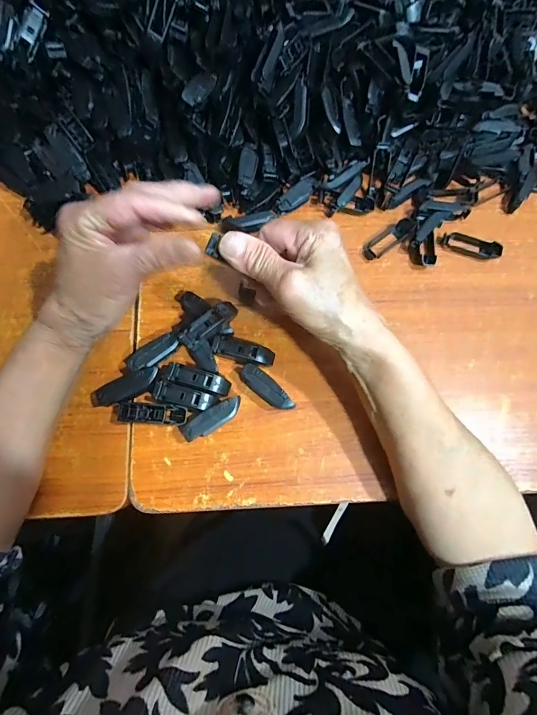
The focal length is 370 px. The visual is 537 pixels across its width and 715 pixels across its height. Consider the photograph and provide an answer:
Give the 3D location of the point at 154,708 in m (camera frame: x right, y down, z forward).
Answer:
(-0.063, 0.195, 0.204)

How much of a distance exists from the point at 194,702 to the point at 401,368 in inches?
9.50

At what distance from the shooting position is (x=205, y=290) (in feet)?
1.155

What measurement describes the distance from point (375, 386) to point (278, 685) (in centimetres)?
20.0

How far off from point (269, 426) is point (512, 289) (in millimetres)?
276

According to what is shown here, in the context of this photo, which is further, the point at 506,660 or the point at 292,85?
the point at 292,85

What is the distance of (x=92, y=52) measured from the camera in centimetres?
32.5

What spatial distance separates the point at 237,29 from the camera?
324 mm

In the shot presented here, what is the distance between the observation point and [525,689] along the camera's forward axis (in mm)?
195

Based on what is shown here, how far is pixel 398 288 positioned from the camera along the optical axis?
0.361 metres

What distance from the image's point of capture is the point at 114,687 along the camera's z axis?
0.225 meters

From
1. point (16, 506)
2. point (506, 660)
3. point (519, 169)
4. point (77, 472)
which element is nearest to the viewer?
point (506, 660)

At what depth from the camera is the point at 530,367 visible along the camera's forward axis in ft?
1.139

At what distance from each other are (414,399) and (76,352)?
0.818ft

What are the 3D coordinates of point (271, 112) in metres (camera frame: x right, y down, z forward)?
(0.003, -0.230, 0.345)

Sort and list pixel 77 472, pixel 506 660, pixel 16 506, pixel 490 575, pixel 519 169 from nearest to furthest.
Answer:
pixel 506 660 → pixel 490 575 → pixel 16 506 → pixel 77 472 → pixel 519 169

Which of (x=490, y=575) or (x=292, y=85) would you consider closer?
(x=490, y=575)

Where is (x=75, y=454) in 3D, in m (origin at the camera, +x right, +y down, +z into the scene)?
(-0.163, 0.082, 0.310)

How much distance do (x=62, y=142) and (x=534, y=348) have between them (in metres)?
0.482

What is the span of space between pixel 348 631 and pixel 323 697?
0.352 feet

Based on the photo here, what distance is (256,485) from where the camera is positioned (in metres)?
0.308

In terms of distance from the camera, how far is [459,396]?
337 mm

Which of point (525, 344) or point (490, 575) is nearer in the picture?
point (490, 575)
